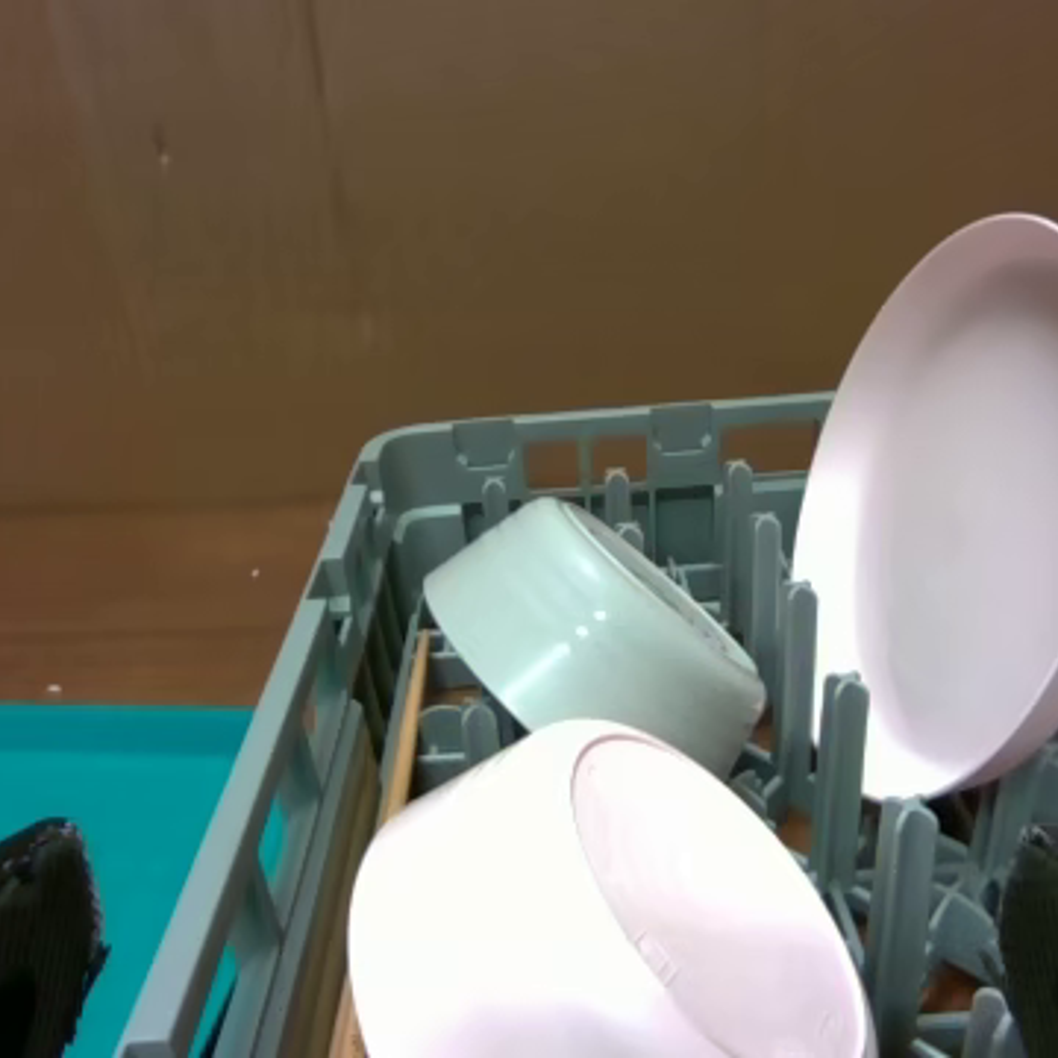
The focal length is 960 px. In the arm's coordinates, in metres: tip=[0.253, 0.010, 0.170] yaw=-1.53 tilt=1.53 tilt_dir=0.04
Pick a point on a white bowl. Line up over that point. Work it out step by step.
White bowl: at (589, 915)
Where the gripper would land: below the picture
Offset right in the picture ~ 0.004 m
Offset up in the picture ~ 0.045 m
Picture right, in the arm's axes = (cos(yaw), sin(yaw)) = (cos(-1.53), sin(-1.53)) = (0.041, -0.999)
Picture up, in the arm's axes = (-sin(yaw), cos(yaw)) = (0.999, 0.041)
Move = offset right * picture right + offset up * picture up = 0.004 * (0.041, -0.999) + 0.045 * (0.999, 0.041) = (0.045, -0.002) m
Goal = tip + move = (0.253, 0.010) + (0.045, -0.002) = (0.298, 0.008) m
Length of the move = sqrt(0.045**2 + (-0.002)**2) = 0.045 m
Lined up to begin with (within 0.02 m)? 0.045 >= 0.02, so no
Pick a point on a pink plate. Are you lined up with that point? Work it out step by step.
Pink plate: at (980, 509)
Where the gripper would land: below the picture
Offset right in the picture ~ 0.135 m
Offset up in the picture ~ 0.208 m
Picture right, in the arm's axes = (cos(yaw), sin(yaw)) = (cos(-1.53), sin(-1.53)) = (0.041, -0.999)
Picture up, in the arm's axes = (-sin(yaw), cos(yaw)) = (0.999, 0.041)
Move = offset right * picture right + offset up * picture up = 0.135 * (0.041, -0.999) + 0.208 * (0.999, 0.041) = (0.213, -0.126) m
Goal = tip + move = (0.253, 0.010) + (0.213, -0.126) = (0.466, -0.116) m
Length of the move = sqrt(0.213**2 + (-0.126)**2) = 0.247 m
Lined up (within 0.02 m)? 0.247 >= 0.02, so no
